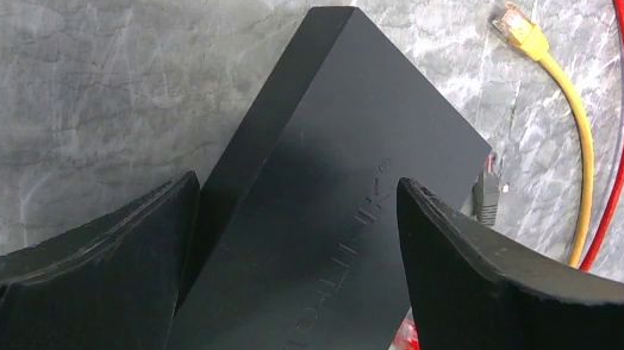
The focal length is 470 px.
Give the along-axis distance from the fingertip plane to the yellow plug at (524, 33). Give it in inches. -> 4.0 in
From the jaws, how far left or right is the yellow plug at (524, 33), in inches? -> 4.3 in right
